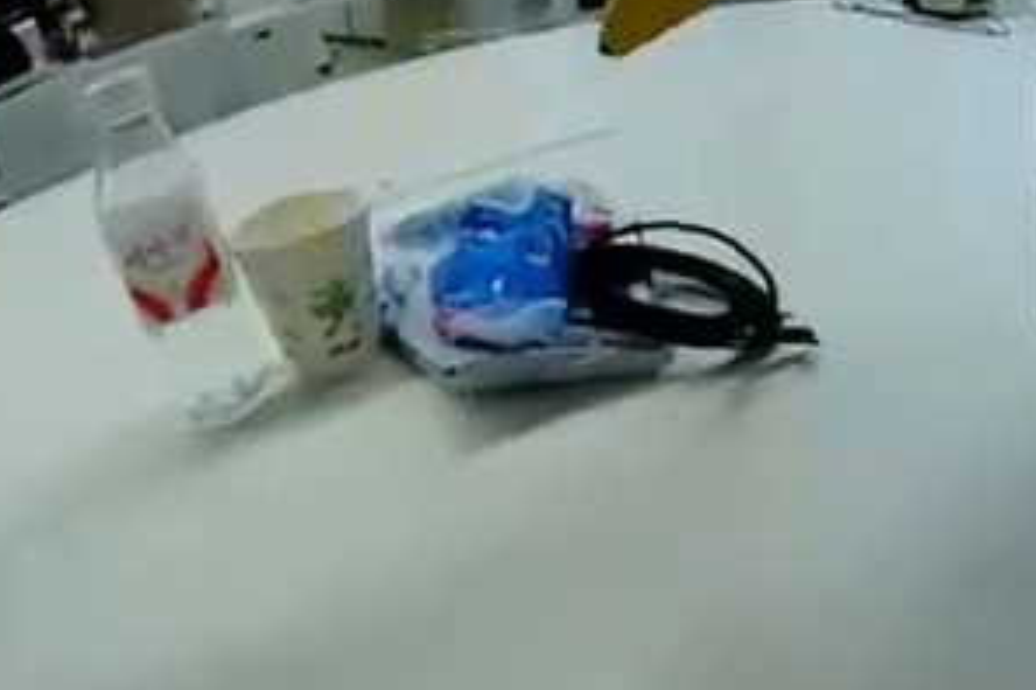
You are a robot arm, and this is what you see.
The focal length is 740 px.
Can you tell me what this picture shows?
A clear bottle with a red and white label, a paper cup, a blue and white packet and a coiled black cable sit together on a white surface.
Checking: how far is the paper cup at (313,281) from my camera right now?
around 329 mm
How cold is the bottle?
I can't tell its temperature from a photo.
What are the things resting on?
A white tabletop.
